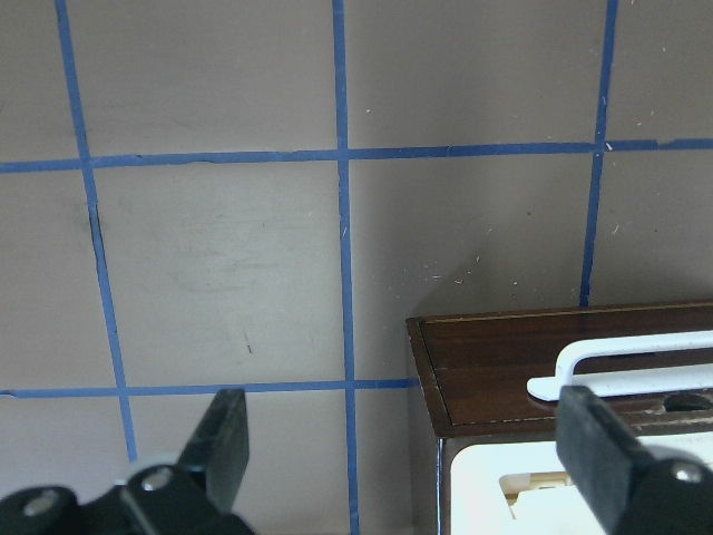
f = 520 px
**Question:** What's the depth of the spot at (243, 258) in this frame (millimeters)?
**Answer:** about 509 mm

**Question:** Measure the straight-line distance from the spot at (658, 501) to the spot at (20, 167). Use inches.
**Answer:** about 22.0 in

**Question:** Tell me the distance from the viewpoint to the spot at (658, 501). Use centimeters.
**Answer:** about 8.6 cm

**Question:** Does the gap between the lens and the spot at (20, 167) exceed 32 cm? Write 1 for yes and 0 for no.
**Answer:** 1

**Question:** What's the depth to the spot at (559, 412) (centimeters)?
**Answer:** about 14.2 cm

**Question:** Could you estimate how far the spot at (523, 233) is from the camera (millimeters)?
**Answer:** about 505 mm

